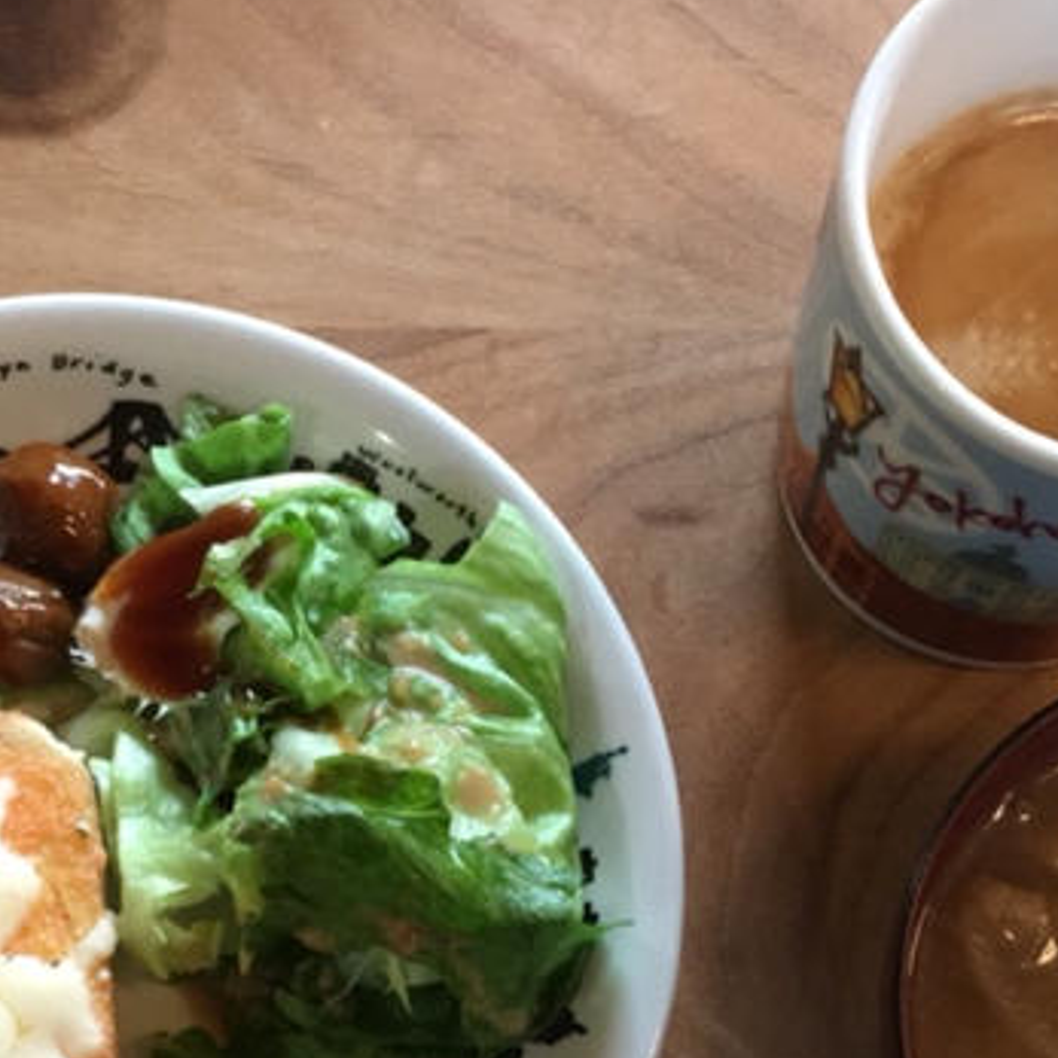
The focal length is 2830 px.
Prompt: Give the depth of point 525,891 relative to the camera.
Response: 0.468 m

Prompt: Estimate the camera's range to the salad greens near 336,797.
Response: 0.472 m

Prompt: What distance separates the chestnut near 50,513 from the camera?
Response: 0.490 m

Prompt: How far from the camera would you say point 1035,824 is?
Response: 0.479 m

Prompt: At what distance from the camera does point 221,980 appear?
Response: 0.500 m

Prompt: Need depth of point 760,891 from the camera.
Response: 0.509 m

